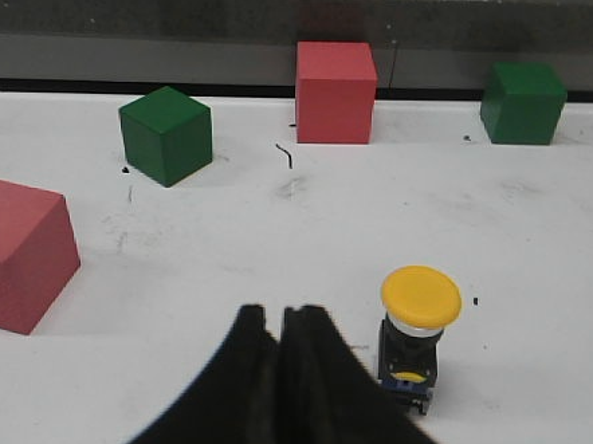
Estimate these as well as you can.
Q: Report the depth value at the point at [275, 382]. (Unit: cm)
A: Depth: 10 cm.
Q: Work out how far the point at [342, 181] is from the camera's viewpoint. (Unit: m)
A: The depth is 0.50 m.
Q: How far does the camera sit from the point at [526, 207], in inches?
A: About 19 in.
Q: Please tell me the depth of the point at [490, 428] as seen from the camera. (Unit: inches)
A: Its depth is about 14 in.
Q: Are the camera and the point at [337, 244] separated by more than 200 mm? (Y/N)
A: Y
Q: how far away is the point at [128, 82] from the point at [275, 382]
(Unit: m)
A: About 0.52 m apart.
